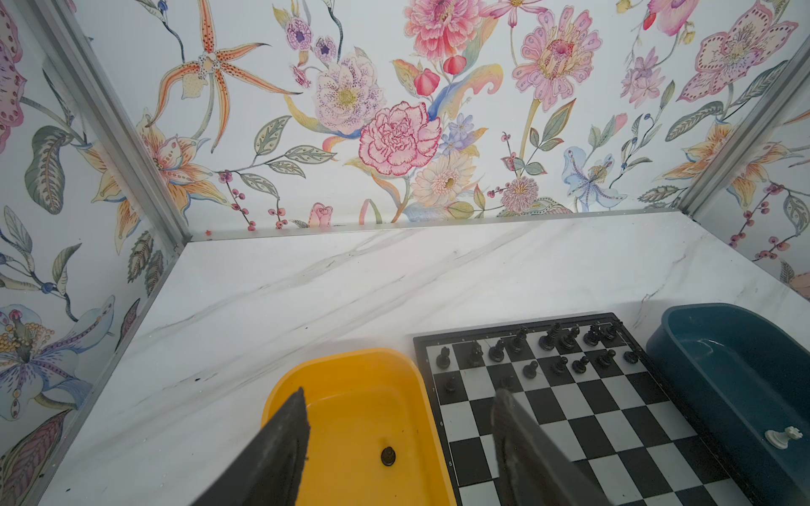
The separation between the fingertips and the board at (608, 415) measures 36.8 centimetres.
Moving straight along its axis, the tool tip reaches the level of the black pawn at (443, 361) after 20.1 centimetres.
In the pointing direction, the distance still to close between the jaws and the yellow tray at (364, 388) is 18.1 centimetres.
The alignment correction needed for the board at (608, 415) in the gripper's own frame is 24.7 centimetres right and 22.8 centimetres down.
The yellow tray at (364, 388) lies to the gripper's left.
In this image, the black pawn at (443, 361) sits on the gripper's right.
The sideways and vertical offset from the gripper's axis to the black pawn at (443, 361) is 5.7 centimetres right and 19.9 centimetres down.
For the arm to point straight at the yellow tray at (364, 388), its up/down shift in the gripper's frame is 22.0 centimetres down.
